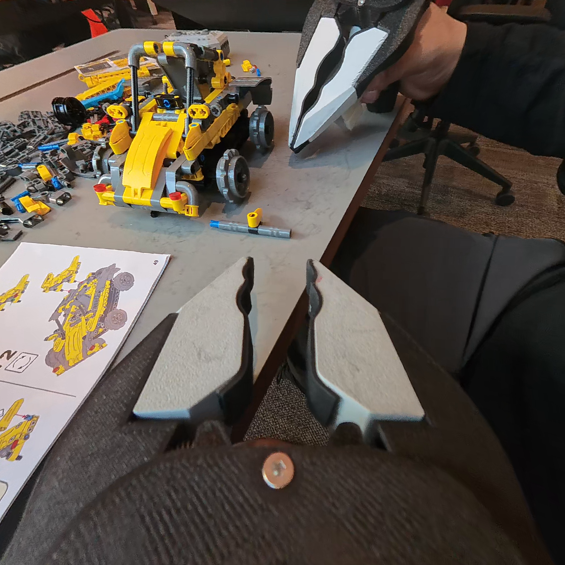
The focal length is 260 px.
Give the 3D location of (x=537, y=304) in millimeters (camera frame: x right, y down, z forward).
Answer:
(187, 16, 195)

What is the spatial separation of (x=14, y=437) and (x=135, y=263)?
0.363 feet

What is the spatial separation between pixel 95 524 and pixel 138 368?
36 mm

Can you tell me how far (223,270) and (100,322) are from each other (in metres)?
0.082

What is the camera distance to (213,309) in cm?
9.5

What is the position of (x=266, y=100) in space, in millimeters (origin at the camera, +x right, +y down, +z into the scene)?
(-16, -176, 258)

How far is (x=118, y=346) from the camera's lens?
15.2 cm

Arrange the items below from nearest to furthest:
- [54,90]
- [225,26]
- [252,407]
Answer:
[252,407]
[54,90]
[225,26]

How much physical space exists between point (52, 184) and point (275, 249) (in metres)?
0.237

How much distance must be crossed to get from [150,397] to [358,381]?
0.177 ft

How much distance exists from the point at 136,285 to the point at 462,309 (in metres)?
0.279

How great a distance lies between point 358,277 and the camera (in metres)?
0.297

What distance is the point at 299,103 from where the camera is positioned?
0.748ft

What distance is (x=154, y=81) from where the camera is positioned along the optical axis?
0.803 feet

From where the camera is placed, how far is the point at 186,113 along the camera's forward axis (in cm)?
20.7

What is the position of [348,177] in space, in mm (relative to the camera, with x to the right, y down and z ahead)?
(58, -93, 236)

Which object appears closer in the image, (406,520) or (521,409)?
(406,520)

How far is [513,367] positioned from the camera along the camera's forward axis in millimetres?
170

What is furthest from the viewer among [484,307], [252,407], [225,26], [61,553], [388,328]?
[225,26]

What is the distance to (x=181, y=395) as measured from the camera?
6.7 cm

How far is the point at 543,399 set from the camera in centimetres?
14.3

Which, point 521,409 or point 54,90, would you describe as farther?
point 54,90

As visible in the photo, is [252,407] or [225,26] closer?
[252,407]
